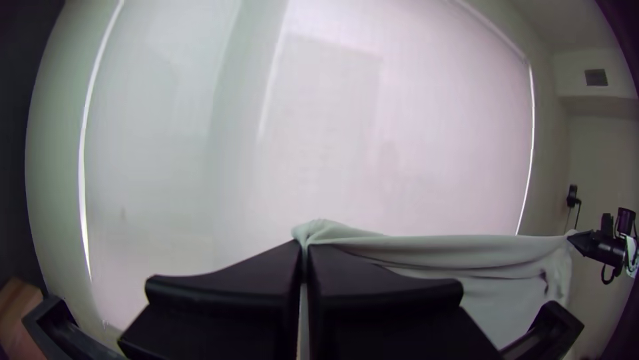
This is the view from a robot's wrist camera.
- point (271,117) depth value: 494 mm
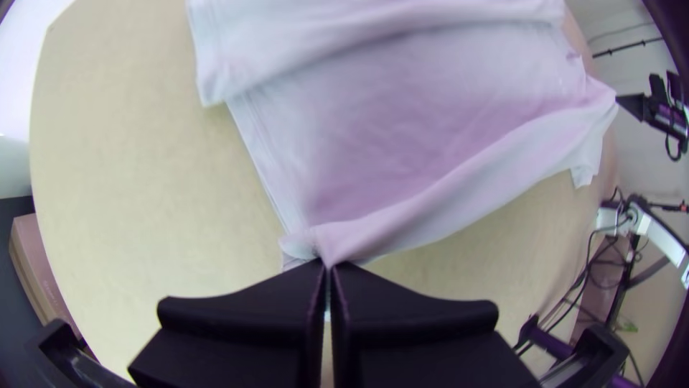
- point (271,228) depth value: 190 mm
